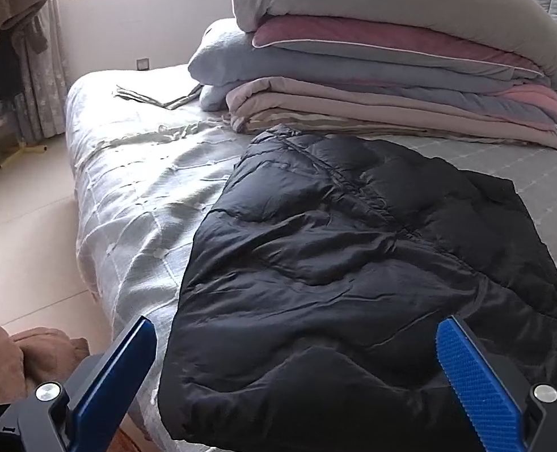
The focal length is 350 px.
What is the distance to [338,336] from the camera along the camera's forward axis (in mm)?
174

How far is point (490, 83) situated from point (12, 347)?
99.0 cm

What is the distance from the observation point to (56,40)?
1.46 metres

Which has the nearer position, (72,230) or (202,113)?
(202,113)

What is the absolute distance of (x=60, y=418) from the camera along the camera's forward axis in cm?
6.1

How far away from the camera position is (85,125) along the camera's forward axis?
0.73 m

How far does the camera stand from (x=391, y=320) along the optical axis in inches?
7.06

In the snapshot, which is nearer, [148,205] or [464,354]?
[464,354]

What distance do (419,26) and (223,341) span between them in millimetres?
700

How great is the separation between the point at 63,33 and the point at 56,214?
115.5 centimetres

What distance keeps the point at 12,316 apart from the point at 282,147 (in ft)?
3.31

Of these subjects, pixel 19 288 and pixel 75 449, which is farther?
pixel 19 288

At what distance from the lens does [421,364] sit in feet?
0.54

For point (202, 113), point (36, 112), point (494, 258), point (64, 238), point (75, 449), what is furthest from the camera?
point (36, 112)

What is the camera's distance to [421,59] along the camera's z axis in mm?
616

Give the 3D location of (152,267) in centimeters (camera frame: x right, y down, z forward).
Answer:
(-13.0, 4.3, 34.5)

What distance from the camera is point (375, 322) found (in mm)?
178

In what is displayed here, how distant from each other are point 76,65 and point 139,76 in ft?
3.47

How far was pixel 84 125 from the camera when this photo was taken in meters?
0.73

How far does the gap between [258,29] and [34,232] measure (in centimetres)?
112.3

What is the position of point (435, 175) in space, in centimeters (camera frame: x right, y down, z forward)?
(15.2, -4.9, 31.4)

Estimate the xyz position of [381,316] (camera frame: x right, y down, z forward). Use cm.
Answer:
(5.6, 4.9, 18.1)

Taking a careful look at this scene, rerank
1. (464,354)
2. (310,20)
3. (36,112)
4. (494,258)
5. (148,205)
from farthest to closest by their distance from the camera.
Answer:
1. (36,112)
2. (310,20)
3. (148,205)
4. (494,258)
5. (464,354)
